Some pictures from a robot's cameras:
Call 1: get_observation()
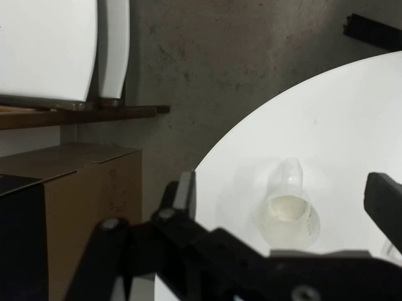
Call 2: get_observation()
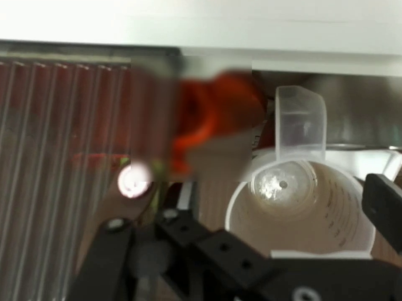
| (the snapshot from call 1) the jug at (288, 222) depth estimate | 0.478m |
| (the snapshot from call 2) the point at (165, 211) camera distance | 0.117m |
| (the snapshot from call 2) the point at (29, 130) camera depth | 0.157m |
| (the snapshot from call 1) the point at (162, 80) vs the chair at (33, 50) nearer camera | The chair at (33, 50) |
